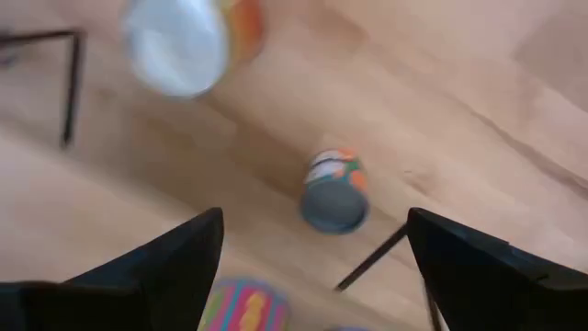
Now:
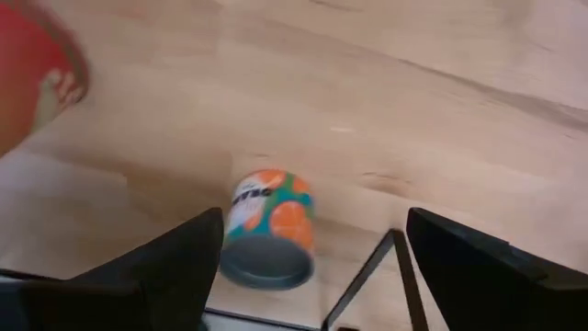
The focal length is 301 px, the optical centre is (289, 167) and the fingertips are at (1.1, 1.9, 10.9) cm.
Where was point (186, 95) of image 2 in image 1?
[317, 82]
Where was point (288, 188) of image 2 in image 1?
[358, 163]
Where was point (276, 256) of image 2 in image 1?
[342, 203]
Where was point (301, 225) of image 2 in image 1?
[365, 187]
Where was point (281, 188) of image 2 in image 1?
[354, 162]
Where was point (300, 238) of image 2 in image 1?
[364, 193]
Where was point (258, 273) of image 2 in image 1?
[322, 217]
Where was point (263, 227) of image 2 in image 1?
[345, 178]
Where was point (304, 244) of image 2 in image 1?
[366, 197]
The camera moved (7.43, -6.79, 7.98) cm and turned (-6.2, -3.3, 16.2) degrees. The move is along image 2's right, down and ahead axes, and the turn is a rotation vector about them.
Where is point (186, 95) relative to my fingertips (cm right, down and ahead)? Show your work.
Match in image 1: (317, 82)
Lens distortion: small
Without the rotation = (317, 82) rotated by (6.2, 3.3, -16.2) degrees = (305, 38)
Parallax in x = 305 - 186 = 119 px
Pixels from centre = 305 - 289 = 16 px
Depth = (focal length * move right - pixels from centre * move ahead) / parallax = (301 * 7.43 - 16 * 7.98) / 119 = (2236.43 - 127.68) / 119 = 2108.75 / 119 = 17.7 cm
Right of the camera = (x - centre x) * depth / focal length = (186 - 289) * 17.7 / 301 = -6.1 cm
Down from the camera = (y - centre y) * depth / focal length = (95 - 167) * 17.7 / 301 = -4.2 cm
Offset = (right, down, depth) - fingertips = (-6.1, -4.2, 17.7) - (1.1, 1.9, 10.9) = (-7.2, -6.1, 6.8) cm
Between the fingers? no
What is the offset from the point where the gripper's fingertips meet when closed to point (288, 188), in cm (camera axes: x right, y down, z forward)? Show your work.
Match in image 1: (358, 163)
Lens distortion: small
Without the rotation = (358, 163) rotated by (6.2, 3.3, -16.2) degrees = (369, 108)
Parallax in x = 369 - 288 = 81 px
Pixels from centre = 369 - 289 = 80 px
Depth = (focal length * move right - pixels from centre * move ahead) / parallax = (301 * 7.43 - 80 * 7.98) / 81 = (2236.43 - 638.4) / 81 = 1598.03 / 81 = 19.7 cm
Right of the camera = (x - centre x) * depth / focal length = (288 - 289) * 19.7 / 301 = -0.1 cm
Down from the camera = (y - centre y) * depth / focal length = (188 - 167) * 19.7 / 301 = 1.4 cm
Offset = (right, down, depth) - fingertips = (-0.1, 1.4, 19.7) - (1.1, 1.9, 10.9) = (-1.2, -0.5, 8.8) cm
Between the fingers? no
